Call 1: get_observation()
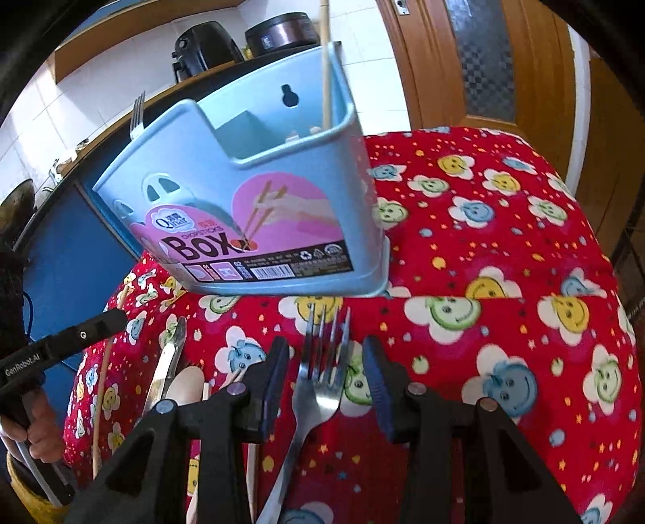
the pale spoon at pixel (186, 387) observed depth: 0.13 metres
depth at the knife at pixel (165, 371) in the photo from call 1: 0.15 metres
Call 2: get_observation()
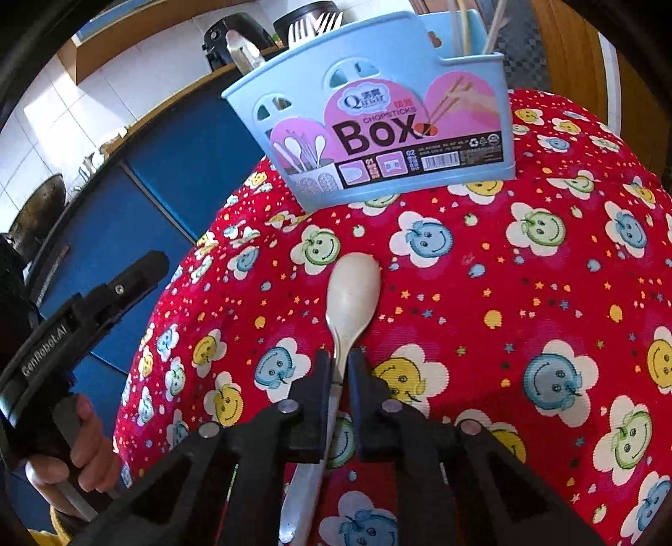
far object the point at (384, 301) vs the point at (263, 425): the point at (384, 301)
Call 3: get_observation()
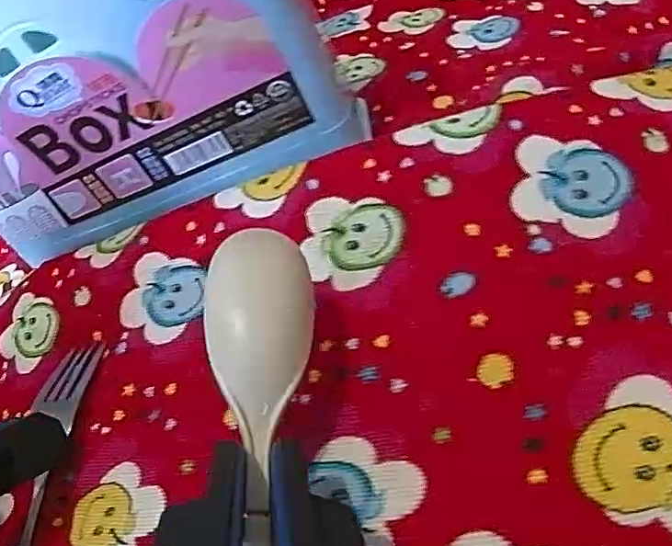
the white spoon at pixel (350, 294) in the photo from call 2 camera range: 0.13 metres
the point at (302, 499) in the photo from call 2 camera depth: 0.08 metres
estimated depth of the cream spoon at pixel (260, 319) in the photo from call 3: 0.13 metres
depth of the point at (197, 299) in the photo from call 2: 0.22 metres
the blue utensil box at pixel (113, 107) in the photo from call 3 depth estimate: 0.20 metres
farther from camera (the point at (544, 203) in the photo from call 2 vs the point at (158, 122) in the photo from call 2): the point at (158, 122) in the photo from call 2
